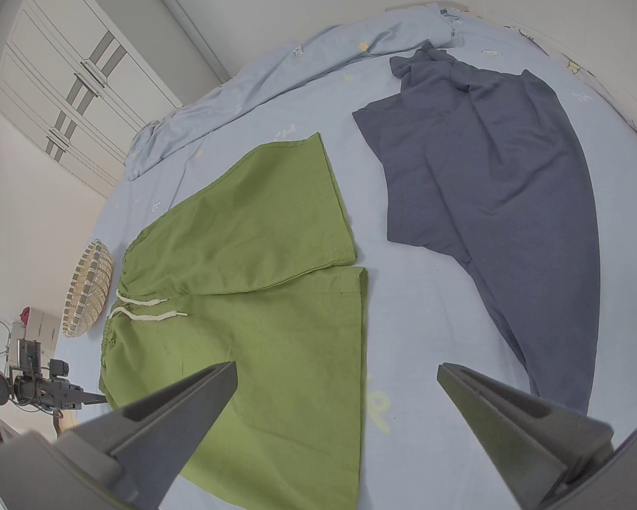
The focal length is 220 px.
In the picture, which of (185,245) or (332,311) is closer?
(332,311)

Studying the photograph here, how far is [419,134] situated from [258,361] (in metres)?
0.343

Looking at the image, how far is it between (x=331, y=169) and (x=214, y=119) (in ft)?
1.795

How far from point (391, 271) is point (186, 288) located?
0.852 feet

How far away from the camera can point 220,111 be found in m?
0.591

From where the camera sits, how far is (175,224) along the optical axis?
33.1cm

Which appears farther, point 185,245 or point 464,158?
point 185,245

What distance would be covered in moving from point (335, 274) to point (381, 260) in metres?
0.048

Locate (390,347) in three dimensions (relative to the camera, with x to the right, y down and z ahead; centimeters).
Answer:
(6.2, 8.0, 17.8)

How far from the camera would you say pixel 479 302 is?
0.534 feet

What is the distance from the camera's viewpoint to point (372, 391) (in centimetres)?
16.7

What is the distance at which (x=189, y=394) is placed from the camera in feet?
0.194

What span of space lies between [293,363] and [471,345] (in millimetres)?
160

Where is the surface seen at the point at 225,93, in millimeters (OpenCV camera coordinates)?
(-306, -517, 595)

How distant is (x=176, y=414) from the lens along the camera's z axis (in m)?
0.050

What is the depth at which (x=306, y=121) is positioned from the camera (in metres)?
0.400

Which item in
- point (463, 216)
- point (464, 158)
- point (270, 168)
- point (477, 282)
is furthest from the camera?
point (270, 168)

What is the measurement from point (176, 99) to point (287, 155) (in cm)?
120.5

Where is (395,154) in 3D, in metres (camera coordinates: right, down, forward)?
(0.100, -0.133, 0.267)

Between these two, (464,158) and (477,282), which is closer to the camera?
(477,282)

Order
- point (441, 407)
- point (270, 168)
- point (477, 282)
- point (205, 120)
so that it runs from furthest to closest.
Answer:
point (205, 120) → point (270, 168) → point (477, 282) → point (441, 407)

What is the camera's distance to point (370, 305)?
202mm

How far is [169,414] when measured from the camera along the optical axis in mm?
47
